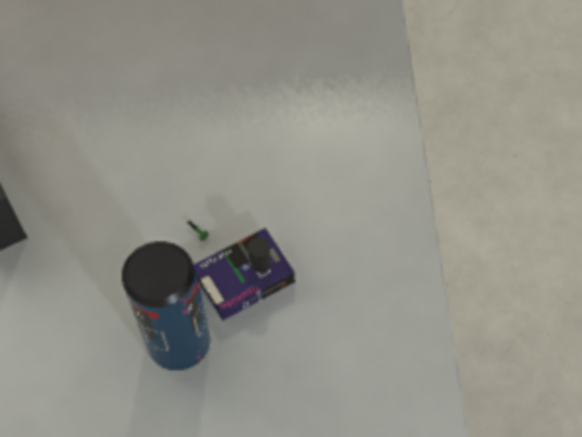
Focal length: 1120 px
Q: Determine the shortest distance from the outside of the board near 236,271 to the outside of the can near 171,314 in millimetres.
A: 14
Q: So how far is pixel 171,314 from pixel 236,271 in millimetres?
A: 130
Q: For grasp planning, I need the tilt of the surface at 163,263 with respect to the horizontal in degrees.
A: 0
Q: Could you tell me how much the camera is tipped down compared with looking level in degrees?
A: 61
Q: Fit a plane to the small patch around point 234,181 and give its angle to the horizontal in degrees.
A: 0
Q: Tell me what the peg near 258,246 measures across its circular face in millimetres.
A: 18
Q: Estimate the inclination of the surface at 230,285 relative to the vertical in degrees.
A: 90
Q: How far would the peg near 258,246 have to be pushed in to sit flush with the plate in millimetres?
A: 29
